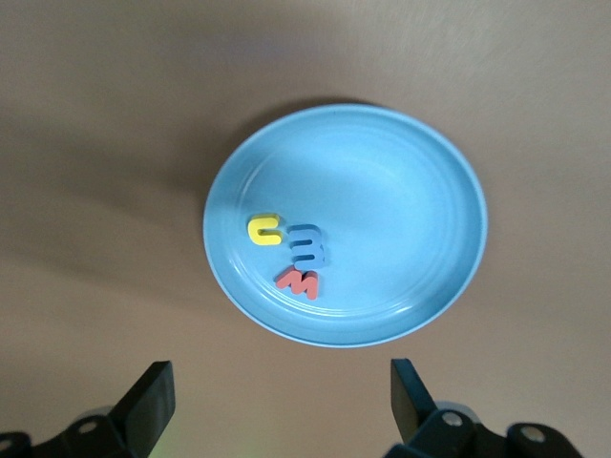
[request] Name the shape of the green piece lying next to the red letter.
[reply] It's blue, not green; letter-shaped.
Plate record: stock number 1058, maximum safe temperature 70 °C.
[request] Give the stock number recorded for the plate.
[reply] 1058
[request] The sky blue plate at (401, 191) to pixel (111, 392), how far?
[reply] Roughly 36.8 centimeters.
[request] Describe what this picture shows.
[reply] A blue plate holding three small letter-shaped pieces in yellow, blue and red sits on a plain brownish surface, with two black gripper fingers at the bottom edge.
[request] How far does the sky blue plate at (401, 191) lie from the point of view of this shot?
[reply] Roughly 26.0 centimeters.
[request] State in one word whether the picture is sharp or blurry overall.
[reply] Sharp
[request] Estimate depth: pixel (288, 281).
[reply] Roughly 29.7 centimeters.
